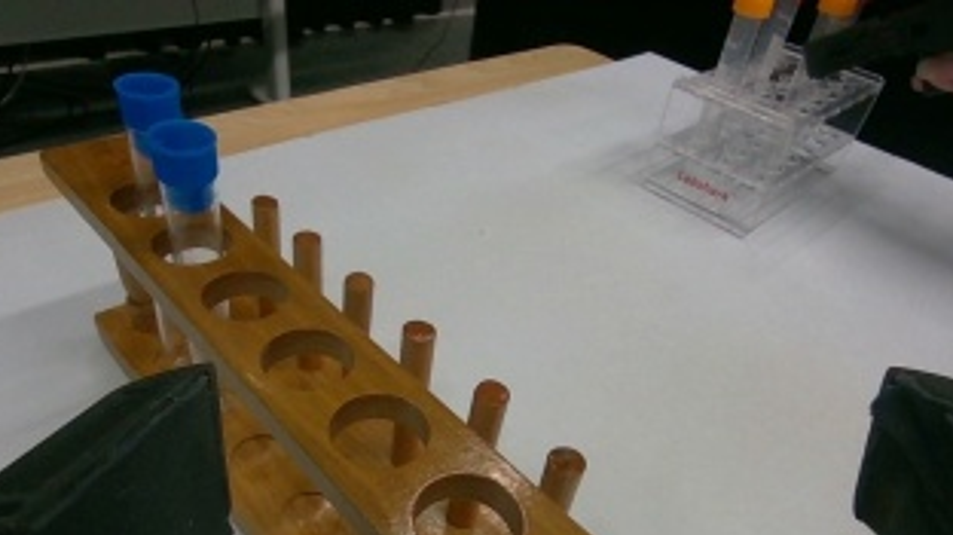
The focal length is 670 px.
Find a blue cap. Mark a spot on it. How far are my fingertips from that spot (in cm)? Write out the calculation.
Where the fingertips would meet: at (535, 412), depth ≈ 11.4 cm
Blue cap: at (181, 142), depth ≈ 17.0 cm
Ahead = object depth − fingertip depth = 17.0 − 11.4 = 5.6 cm
Right of the fingertips ≈ -8.6 cm
Down from the fingertips ≈ -6.6 cm
Total distance = √(ahead² + right² + down²) = √(5.6² + (-8.6)² + (-6.6)²) = 12.2 cm
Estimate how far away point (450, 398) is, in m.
0.281
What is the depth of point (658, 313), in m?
0.346
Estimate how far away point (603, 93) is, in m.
0.568
